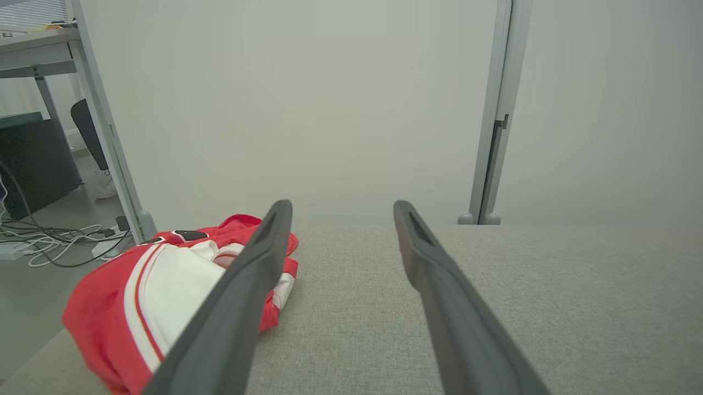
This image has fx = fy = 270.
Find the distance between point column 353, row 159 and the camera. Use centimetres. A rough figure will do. 70 centimetres, roughly.
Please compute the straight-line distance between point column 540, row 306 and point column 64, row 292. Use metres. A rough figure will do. 1.32 metres or so.
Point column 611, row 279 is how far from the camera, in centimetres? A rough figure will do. 30 centimetres from the camera.
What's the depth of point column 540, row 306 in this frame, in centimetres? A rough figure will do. Roughly 27 centimetres from the viewpoint.
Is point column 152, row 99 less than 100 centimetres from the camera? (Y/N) Y
